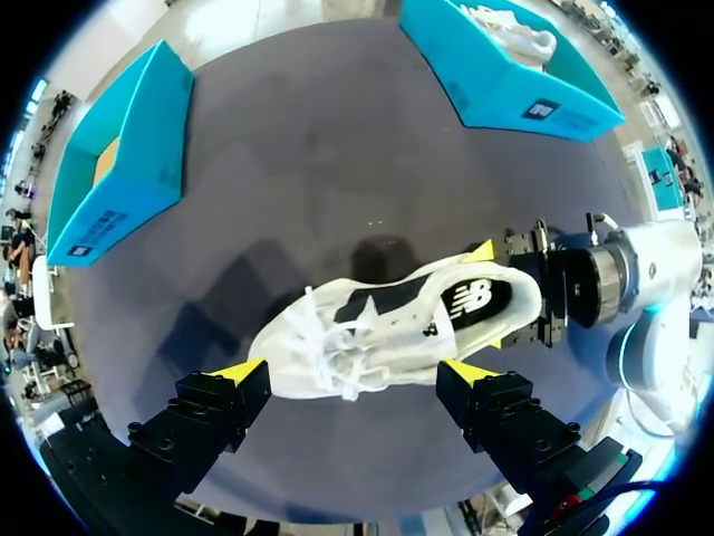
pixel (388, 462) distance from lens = 26.3 cm
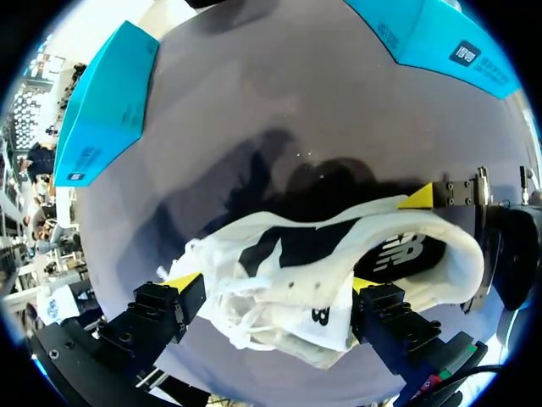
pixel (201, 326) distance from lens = 23.2 cm
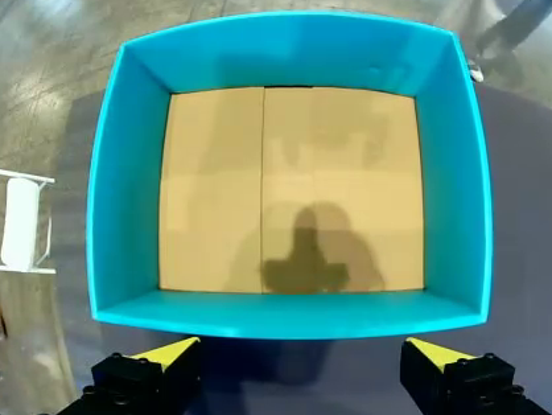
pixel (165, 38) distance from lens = 25.7 cm
